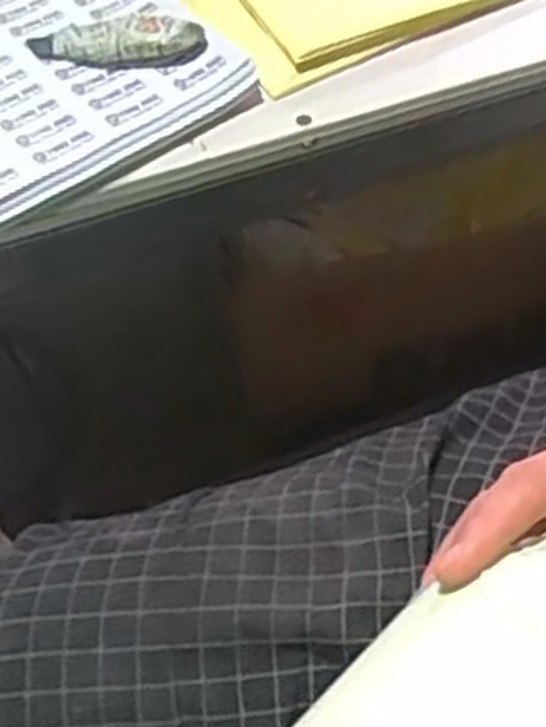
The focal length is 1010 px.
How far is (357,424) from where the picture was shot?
1.012m

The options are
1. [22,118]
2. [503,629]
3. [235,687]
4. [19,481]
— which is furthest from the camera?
[19,481]

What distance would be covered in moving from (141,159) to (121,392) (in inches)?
17.11

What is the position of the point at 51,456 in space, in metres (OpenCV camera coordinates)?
(-0.212, 0.087, 1.020)

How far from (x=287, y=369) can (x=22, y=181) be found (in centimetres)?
44.0

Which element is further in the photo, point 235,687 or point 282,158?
point 282,158

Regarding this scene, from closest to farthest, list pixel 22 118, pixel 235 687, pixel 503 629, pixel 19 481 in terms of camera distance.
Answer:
1. pixel 503 629
2. pixel 235 687
3. pixel 22 118
4. pixel 19 481

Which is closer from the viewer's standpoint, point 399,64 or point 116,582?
point 116,582

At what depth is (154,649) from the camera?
1.438 feet

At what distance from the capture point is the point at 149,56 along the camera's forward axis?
2.025ft

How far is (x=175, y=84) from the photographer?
24.06 inches

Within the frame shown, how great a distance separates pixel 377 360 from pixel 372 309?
58 mm

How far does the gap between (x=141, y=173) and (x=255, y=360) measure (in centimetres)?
39.2

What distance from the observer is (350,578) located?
441 millimetres

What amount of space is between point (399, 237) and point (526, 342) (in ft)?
0.673

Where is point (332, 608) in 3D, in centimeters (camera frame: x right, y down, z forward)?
(2.6, 10.2, 43.4)

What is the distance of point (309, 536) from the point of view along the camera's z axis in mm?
457

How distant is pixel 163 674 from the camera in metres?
0.435

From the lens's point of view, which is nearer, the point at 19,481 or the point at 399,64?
the point at 399,64

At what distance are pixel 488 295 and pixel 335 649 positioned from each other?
586mm

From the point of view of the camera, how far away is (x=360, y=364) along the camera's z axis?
0.969 metres

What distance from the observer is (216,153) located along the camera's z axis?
59.8 cm

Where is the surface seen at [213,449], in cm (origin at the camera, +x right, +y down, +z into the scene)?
(-5.6, 8.2, 101.0)
